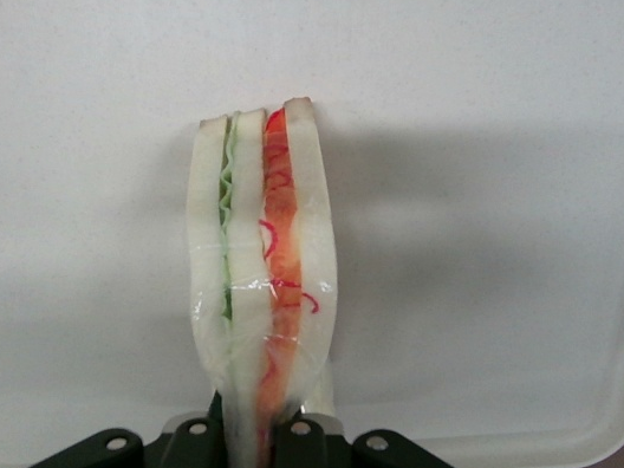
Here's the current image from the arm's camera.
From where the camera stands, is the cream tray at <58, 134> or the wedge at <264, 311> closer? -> The wedge
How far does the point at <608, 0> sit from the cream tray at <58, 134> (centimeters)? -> 23.2 centimeters
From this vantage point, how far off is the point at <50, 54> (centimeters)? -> 18.3 centimeters
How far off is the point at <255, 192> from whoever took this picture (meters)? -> 0.158 meters
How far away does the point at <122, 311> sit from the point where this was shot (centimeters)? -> 22.1 centimeters
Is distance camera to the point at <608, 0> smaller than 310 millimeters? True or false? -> True
